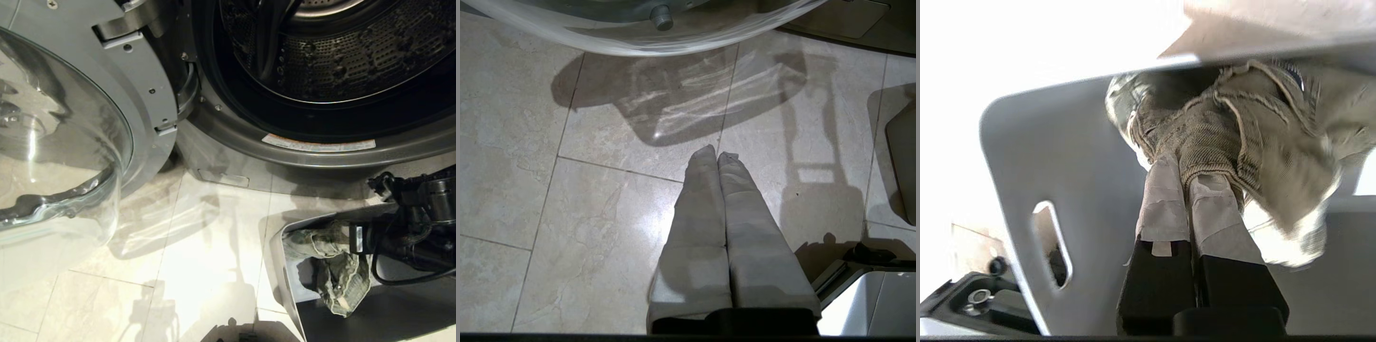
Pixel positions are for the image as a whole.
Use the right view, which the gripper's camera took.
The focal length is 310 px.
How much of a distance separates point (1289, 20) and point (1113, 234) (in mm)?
335

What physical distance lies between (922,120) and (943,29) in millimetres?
183

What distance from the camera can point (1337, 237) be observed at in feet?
1.24

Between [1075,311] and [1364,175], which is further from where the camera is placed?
[1364,175]

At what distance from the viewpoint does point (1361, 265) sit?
1.094ft

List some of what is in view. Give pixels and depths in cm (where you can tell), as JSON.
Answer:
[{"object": "clothes", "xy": [1271, 134]}, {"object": "basket wall", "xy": [1065, 156], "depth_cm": 26.2}]

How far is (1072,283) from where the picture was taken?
0.28 meters

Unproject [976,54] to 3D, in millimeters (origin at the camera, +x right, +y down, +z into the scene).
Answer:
(-280, -191, 507)

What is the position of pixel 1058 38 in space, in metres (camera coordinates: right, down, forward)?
(-0.134, -0.198, 0.464)

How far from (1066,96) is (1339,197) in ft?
1.29

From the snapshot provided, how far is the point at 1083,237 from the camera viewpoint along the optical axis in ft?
0.98

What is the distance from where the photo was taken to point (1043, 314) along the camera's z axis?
236 mm

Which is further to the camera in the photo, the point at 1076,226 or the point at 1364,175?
the point at 1364,175

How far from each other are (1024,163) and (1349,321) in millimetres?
314

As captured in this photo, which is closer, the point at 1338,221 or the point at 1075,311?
the point at 1075,311

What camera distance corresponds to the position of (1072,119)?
0.868 feet

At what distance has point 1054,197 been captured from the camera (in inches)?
9.75

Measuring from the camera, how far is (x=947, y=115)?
56.9 centimetres
